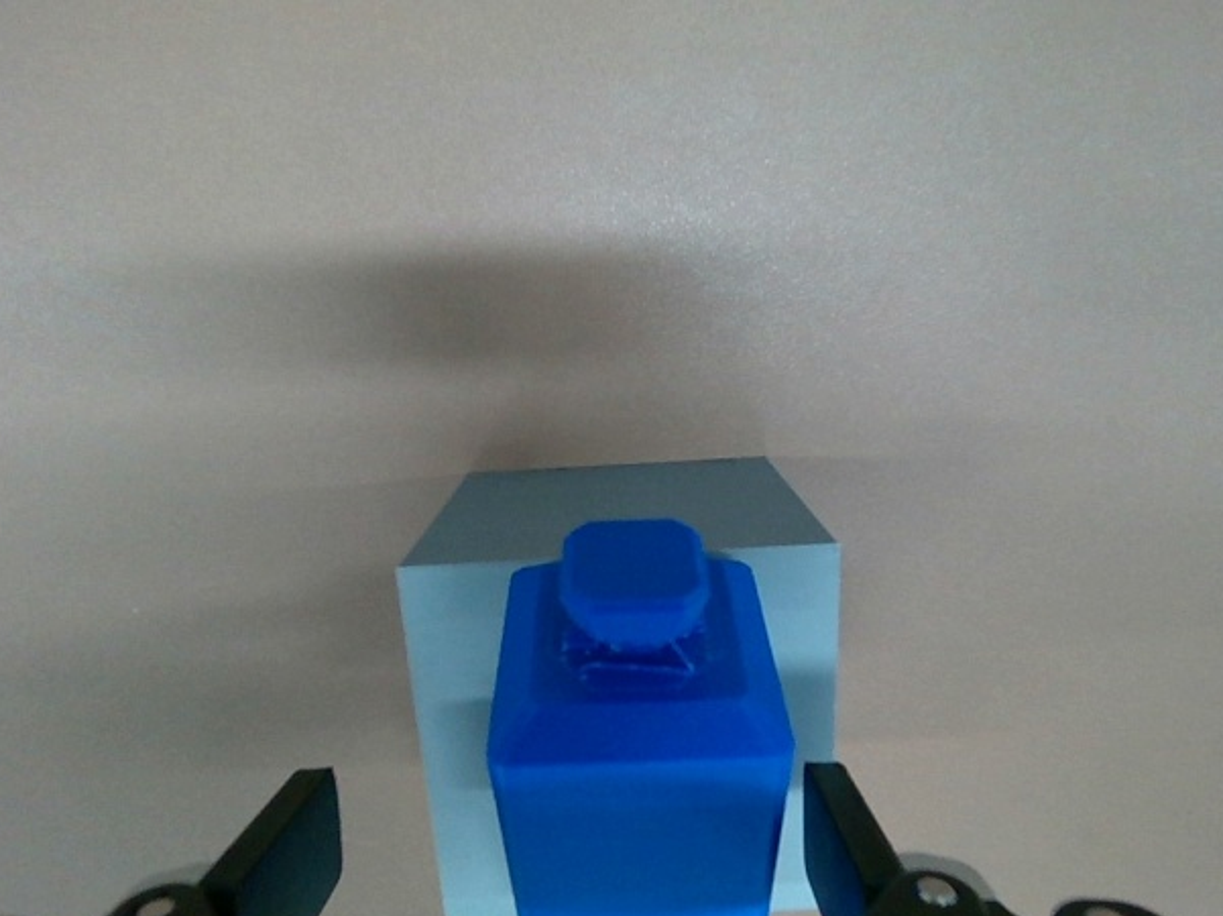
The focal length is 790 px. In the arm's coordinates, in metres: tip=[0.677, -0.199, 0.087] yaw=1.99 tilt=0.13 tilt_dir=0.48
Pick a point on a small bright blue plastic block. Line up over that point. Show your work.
Small bright blue plastic block: pixel (639, 741)
Where the gripper would land: (578, 759)
Error right in the picture ≈ 0.013 m
Error up in the picture ≈ 0.026 m
Picture right, in the arm's axes = (cos(yaw), sin(yaw)) = (cos(1.99), sin(1.99)) = (-0.407, 0.913)
Picture up, in the arm's axes = (-sin(yaw), cos(yaw)) = (-0.913, -0.407)
Move = error right × picture right + error up × picture up = 0.013 × (-0.407, 0.913) + 0.026 × (-0.913, -0.407) = (-0.029, 0.001) m
New position = tip + move = (0.677, -0.199) + (-0.029, 0.001) = (0.648, -0.198) m
Length of the move = √((-0.029)² + 0.001²) = 0.029 m
Lined up already (within 0.02 m)? 0.029 ≥ 0.02, so no
